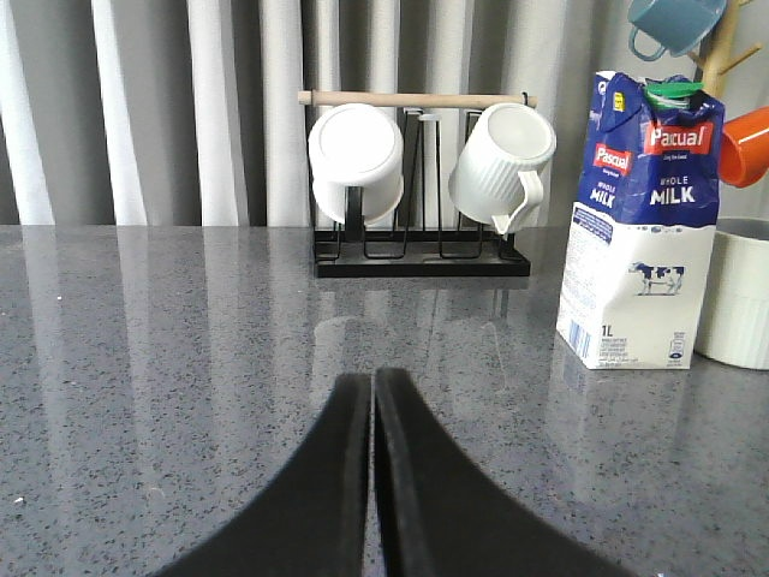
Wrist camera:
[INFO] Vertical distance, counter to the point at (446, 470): 153mm
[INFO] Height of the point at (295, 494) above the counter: 153mm
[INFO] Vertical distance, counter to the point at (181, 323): 0mm
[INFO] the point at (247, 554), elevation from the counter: 154mm
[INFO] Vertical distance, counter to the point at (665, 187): 134mm
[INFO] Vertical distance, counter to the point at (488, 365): 0mm
